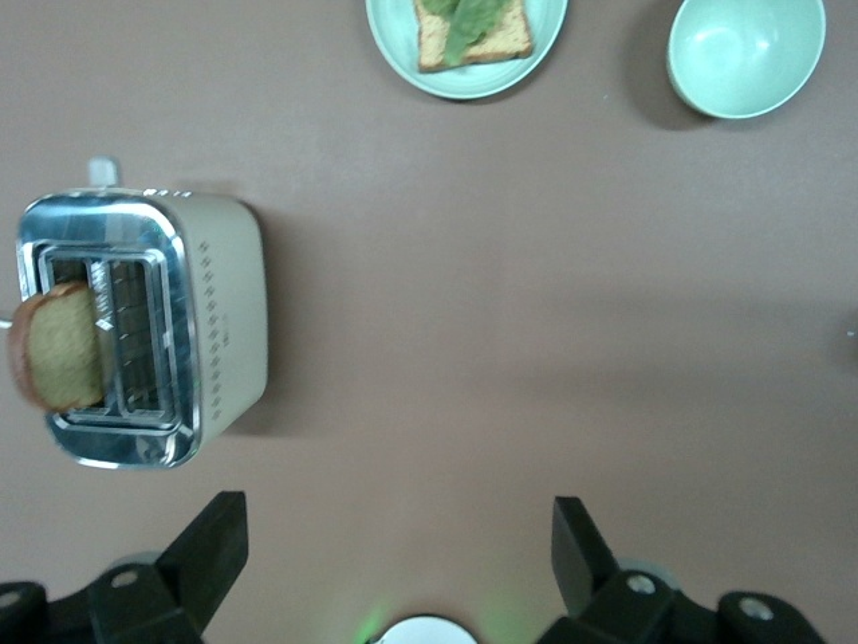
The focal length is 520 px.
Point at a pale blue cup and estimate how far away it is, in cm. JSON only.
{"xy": [740, 54], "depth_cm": 51.3}
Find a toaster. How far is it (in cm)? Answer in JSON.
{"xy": [168, 260], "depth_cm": 42.8}
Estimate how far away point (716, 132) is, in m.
0.539
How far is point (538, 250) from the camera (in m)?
0.579
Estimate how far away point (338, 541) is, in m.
0.679
